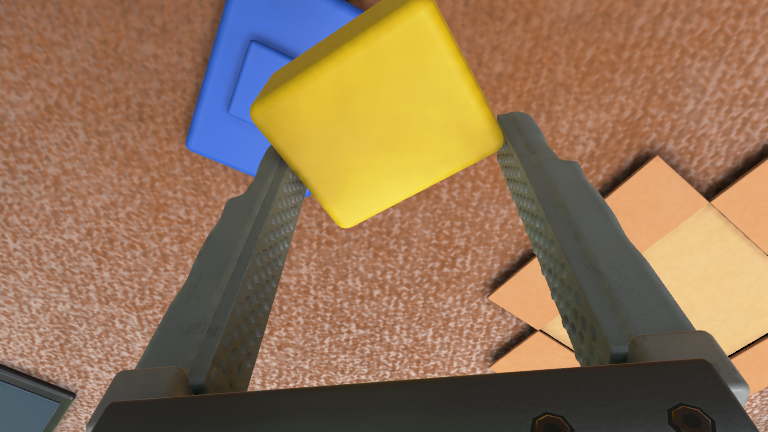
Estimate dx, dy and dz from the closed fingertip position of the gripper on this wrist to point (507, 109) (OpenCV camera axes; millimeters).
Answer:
(75, -46, 144)

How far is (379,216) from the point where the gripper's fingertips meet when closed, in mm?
191

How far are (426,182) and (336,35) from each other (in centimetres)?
5.2

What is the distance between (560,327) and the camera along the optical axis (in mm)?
408

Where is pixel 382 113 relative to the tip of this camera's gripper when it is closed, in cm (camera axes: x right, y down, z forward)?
(-0.6, -0.5, -3.2)

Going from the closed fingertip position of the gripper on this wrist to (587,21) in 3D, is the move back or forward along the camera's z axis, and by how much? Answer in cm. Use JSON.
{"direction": "forward", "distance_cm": 11.5}

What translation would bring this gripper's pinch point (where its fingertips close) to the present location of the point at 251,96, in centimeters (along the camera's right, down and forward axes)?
(-8.5, -4.8, 12.2)

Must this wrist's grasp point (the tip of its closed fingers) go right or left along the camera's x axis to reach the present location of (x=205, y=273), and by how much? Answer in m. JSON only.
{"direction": "left", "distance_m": 0.045}

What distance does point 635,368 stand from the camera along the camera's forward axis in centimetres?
6.0

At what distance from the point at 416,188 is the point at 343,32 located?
0.167 ft

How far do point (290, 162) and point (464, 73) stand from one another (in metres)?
0.056

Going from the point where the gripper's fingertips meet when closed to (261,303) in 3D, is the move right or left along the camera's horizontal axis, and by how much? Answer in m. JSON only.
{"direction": "left", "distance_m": 0.034}

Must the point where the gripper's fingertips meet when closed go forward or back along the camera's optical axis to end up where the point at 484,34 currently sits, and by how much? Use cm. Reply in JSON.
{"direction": "forward", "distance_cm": 11.9}

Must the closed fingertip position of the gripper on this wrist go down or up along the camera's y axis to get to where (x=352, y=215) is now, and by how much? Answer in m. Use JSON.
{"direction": "down", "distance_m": 0.023}

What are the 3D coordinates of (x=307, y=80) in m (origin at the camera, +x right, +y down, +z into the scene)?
(-0.021, -0.037, 0.130)

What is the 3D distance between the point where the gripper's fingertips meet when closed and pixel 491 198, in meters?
0.195

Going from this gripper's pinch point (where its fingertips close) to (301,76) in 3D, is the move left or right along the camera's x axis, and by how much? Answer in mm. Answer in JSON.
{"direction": "left", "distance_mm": 28}

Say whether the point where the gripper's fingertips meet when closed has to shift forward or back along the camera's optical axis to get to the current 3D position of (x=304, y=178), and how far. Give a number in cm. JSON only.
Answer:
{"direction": "back", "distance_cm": 2.0}

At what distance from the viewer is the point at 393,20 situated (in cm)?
12.1

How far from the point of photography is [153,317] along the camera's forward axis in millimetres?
414
